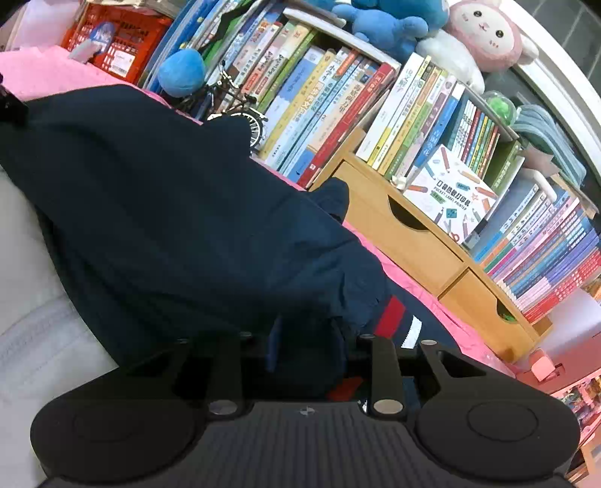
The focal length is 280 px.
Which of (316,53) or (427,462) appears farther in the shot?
(316,53)

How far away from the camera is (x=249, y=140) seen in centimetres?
28.5

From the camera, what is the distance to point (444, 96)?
345 mm

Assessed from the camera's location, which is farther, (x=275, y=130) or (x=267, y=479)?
(x=275, y=130)

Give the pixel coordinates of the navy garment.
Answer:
(169, 210)

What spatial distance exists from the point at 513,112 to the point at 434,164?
238 mm

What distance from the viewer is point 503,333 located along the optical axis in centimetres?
37.6

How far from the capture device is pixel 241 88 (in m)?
0.370

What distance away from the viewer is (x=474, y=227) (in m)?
0.348

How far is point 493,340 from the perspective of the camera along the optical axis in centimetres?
38.2

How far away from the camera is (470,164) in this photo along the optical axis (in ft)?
1.231

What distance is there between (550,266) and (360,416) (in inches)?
20.45

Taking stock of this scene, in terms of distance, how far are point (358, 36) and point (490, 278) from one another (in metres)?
0.416

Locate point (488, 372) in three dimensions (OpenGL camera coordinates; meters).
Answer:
(0.053, -0.033, -0.066)

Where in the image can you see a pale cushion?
[34, 285]

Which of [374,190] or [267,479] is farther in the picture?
[374,190]

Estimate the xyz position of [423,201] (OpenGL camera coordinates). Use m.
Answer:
(0.157, 0.077, -0.358)

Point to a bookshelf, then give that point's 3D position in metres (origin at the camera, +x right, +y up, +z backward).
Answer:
(338,94), at (0.045, 0.235, -0.357)

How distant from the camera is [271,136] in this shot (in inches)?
15.92

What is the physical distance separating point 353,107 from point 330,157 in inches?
3.03
